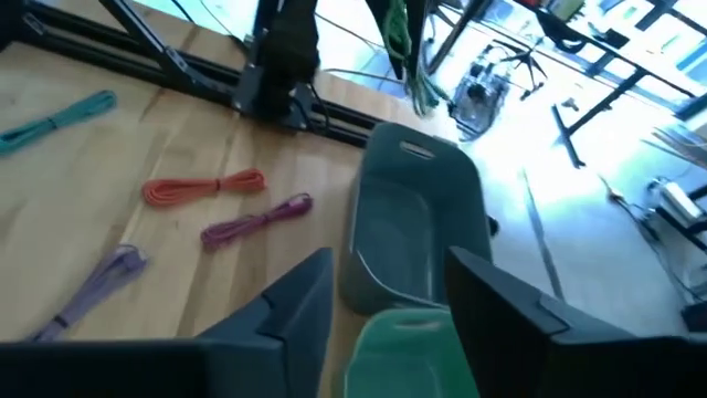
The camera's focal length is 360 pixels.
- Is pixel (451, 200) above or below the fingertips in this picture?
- above
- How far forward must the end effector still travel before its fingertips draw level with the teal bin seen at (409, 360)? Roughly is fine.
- 27 cm
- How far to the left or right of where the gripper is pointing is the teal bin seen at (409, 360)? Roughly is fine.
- right by 5 cm
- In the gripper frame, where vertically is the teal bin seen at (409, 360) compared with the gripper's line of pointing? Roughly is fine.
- down by 31 cm
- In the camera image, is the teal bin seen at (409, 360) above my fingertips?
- no
